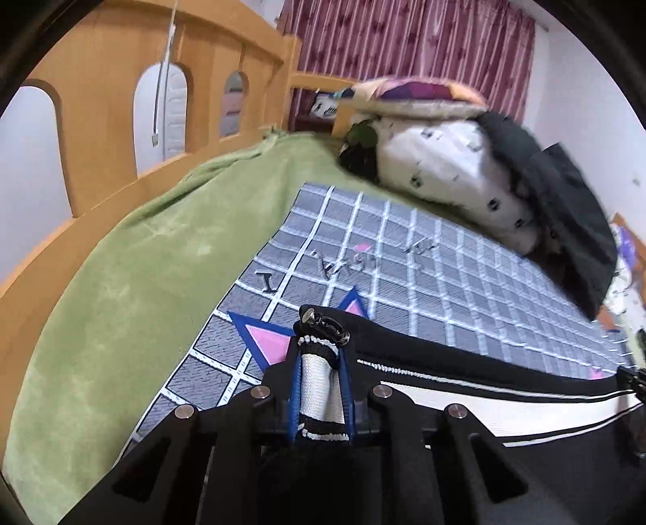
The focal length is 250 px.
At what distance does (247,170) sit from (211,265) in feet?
0.93

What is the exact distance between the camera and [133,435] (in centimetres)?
9.6

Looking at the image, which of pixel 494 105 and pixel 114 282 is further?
pixel 494 105

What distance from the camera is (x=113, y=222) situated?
0.21 m

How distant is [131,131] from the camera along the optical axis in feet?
0.64

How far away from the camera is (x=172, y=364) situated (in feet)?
0.47

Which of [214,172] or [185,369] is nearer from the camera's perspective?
[185,369]

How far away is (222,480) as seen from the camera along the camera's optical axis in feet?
0.14

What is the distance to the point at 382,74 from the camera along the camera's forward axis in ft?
4.81

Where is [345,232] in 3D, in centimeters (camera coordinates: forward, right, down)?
(31.9, 3.5, -6.3)

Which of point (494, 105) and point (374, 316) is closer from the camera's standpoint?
point (374, 316)

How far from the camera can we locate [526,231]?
396 millimetres

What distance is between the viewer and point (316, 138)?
0.71 m

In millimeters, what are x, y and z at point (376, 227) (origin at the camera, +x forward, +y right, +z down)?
(328, 78, -73)

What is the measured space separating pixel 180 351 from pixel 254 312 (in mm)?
69

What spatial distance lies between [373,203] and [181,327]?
0.29 meters

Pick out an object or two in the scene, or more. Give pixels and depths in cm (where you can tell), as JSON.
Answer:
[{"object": "wooden rail", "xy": [101, 121]}, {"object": "white spotted pillow", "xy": [444, 174], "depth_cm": 39.5}, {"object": "green sheet", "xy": [141, 263], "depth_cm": 20.7}]

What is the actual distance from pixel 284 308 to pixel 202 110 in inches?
15.47
